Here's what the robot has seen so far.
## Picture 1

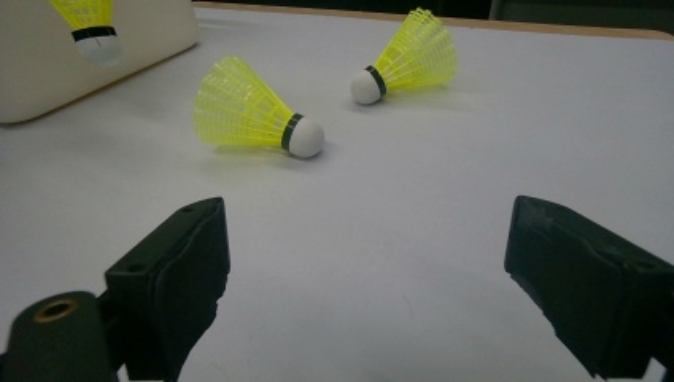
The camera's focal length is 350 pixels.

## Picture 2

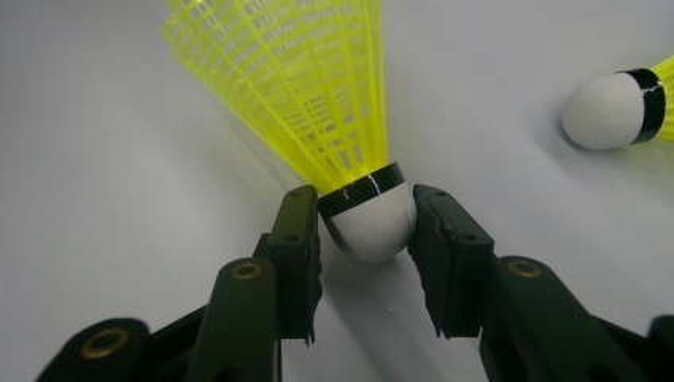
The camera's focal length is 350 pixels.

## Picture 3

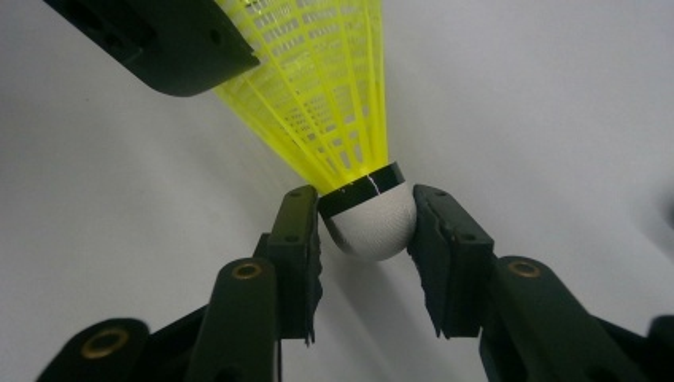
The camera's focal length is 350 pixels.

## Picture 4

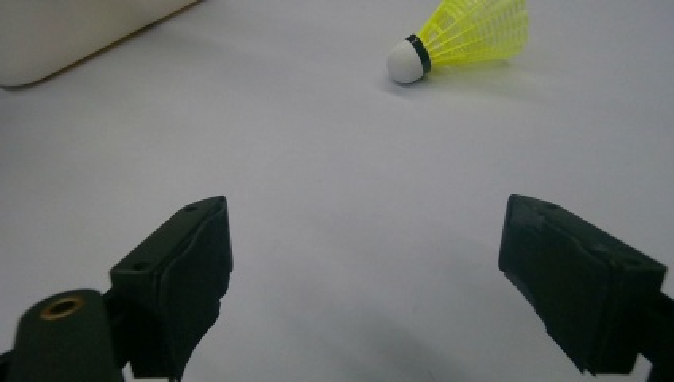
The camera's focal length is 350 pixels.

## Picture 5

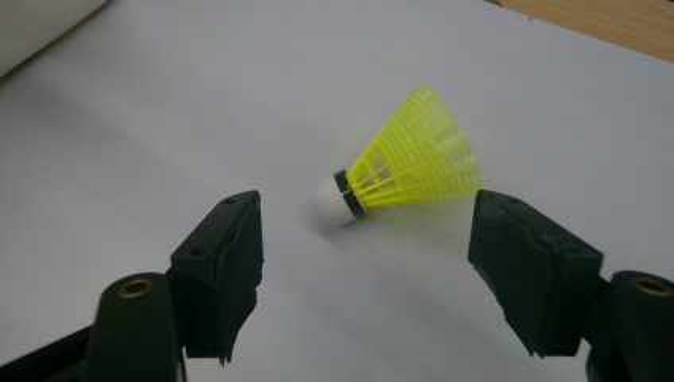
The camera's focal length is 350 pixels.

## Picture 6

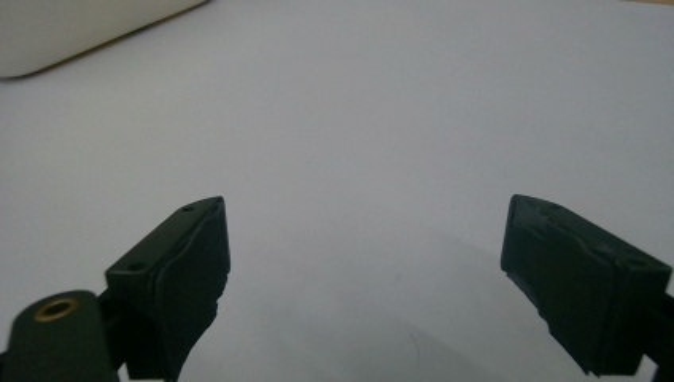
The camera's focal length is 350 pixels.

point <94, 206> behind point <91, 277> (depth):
0.031 meters
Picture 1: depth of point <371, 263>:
0.169 meters
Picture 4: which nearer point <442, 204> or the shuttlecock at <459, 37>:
Point <442, 204>
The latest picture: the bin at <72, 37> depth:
0.300 meters
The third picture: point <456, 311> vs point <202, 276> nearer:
Point <456, 311>
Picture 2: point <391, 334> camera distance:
0.111 meters
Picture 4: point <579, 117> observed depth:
0.199 meters
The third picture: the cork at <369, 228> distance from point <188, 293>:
0.084 meters
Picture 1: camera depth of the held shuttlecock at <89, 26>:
0.231 meters
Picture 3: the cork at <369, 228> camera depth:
0.078 meters
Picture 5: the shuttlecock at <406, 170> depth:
0.167 meters
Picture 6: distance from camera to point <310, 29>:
0.321 meters
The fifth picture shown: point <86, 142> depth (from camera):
0.232 meters
